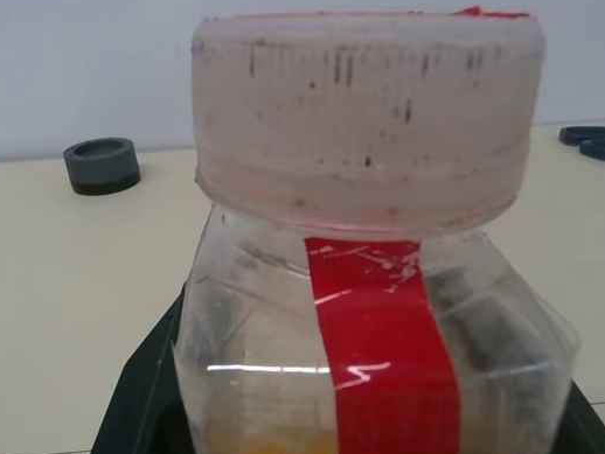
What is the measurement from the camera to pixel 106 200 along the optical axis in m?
0.394

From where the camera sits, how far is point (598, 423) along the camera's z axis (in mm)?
69

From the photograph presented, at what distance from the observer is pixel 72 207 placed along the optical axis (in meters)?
0.382

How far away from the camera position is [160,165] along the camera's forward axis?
1.507 feet

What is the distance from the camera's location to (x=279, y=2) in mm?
451

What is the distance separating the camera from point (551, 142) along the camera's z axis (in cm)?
48.0

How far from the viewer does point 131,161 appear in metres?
0.409

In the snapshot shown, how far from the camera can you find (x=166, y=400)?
63mm
